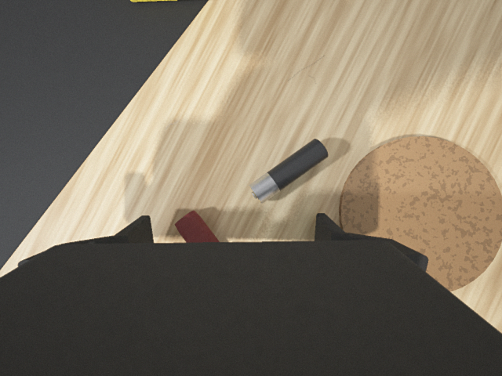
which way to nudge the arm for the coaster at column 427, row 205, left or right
Right.
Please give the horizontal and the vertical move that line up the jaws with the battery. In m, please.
Right 0.03 m; up 0.04 m.
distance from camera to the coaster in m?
0.13 m.
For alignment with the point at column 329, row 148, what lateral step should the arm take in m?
Right 0.06 m.
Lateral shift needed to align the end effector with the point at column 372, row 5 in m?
Right 0.09 m.
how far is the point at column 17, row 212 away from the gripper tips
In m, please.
0.15 m.
